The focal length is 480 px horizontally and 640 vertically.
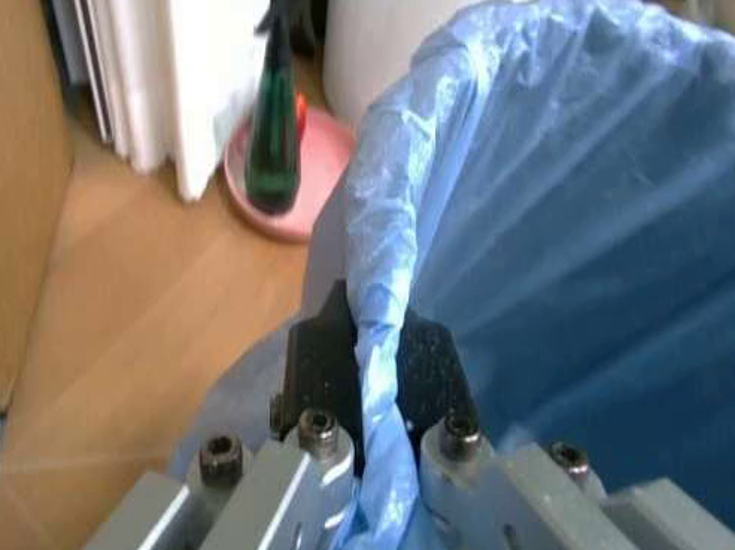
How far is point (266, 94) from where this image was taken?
23.69 inches

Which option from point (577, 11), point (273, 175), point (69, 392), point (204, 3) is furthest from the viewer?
point (273, 175)

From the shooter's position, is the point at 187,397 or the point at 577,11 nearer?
the point at 577,11

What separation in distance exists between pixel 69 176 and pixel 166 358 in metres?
0.270

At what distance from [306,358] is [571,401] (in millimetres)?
184

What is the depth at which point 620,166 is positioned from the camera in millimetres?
193

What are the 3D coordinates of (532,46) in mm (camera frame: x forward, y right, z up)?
(156, 50, 52)

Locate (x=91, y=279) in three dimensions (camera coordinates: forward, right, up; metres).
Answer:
(0.574, -0.346, -0.004)

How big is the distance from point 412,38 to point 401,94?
596mm

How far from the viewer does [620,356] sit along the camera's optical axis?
23.3 centimetres

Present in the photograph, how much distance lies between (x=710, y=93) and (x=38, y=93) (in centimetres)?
63.1

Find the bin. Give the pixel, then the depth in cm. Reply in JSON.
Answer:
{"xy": [594, 248], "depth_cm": 21.0}

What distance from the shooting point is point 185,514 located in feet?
0.250

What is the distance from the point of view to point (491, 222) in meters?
0.198

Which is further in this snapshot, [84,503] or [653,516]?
[84,503]

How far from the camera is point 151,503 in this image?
0.240ft

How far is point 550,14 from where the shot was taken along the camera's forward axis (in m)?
0.154

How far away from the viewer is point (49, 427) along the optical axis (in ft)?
1.552
